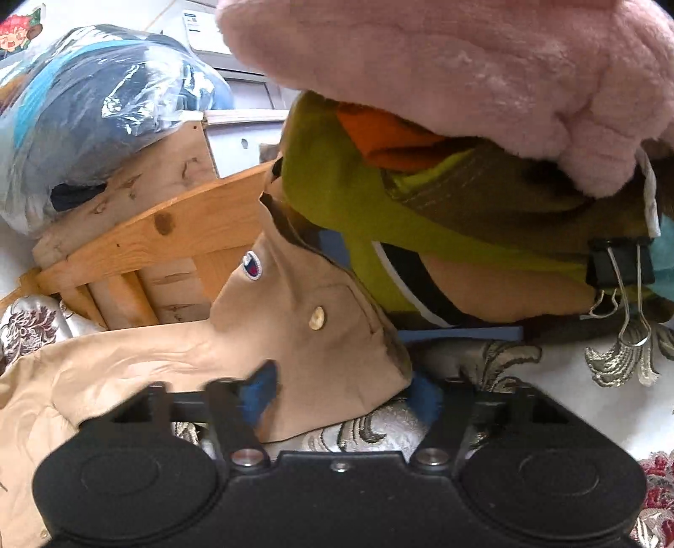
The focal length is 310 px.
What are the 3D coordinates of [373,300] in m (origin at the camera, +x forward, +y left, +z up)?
(0.152, -0.016, -0.005)

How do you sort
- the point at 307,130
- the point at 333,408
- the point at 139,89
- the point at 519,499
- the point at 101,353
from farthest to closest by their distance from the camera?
the point at 101,353
the point at 139,89
the point at 333,408
the point at 307,130
the point at 519,499

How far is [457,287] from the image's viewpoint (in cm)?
12.5

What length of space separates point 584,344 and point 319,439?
0.449ft

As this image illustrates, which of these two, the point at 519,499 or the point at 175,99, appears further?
the point at 175,99

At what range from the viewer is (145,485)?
0.133 ft

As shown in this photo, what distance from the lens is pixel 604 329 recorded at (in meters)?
0.111

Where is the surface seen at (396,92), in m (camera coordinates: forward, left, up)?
(0.066, -0.014, 0.049)

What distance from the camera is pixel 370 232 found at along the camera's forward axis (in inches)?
4.67

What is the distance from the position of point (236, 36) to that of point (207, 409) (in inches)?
4.08

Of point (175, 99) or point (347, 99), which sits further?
point (175, 99)

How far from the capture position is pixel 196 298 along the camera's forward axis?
0.982 ft

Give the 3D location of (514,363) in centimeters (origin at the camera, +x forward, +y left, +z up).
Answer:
(13.0, -8.2, -3.4)

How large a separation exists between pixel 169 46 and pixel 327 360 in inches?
16.13

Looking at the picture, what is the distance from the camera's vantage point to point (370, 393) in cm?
14.5

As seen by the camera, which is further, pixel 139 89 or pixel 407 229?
pixel 139 89

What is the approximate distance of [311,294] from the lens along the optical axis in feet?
0.532

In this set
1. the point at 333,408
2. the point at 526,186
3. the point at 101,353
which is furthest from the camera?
the point at 101,353

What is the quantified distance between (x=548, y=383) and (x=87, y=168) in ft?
1.363

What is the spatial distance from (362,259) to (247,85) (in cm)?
171.8

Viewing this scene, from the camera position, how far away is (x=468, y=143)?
0.249 feet

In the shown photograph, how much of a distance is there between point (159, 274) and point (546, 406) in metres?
0.347

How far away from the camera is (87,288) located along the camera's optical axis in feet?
1.267
